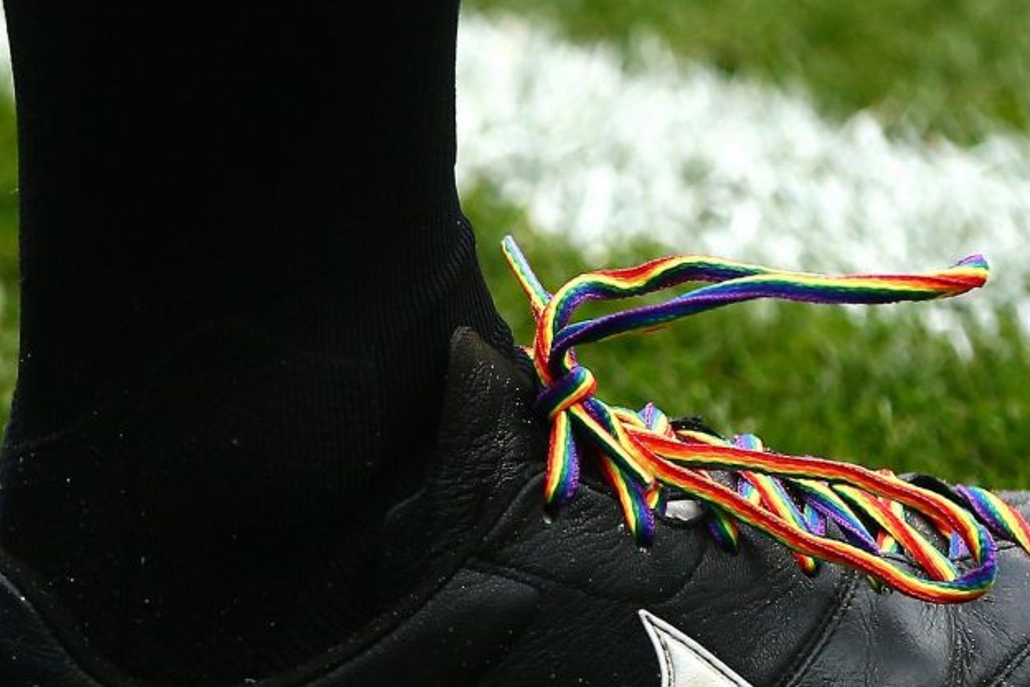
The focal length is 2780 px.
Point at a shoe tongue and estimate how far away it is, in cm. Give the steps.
Pixel: (476, 440)
Edge pixels: (443, 534), (505, 352)
Size in pixels = √((505 − 443)² + (534 − 352)²) = 192 px
Actual size ≈ 3.8 cm
Distance from the camera = focal length × actual size ÷ size in pixels = 2780 × 3.8 ÷ 192 = 55.0 cm
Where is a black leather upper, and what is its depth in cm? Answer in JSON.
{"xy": [807, 644], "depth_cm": 56.7}
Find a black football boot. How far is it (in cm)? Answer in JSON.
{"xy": [608, 674], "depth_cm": 55.5}
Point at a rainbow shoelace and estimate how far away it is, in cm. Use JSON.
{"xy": [740, 459], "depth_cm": 57.0}
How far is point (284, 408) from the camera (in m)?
0.539
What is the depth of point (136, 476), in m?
0.540
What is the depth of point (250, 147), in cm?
52.2
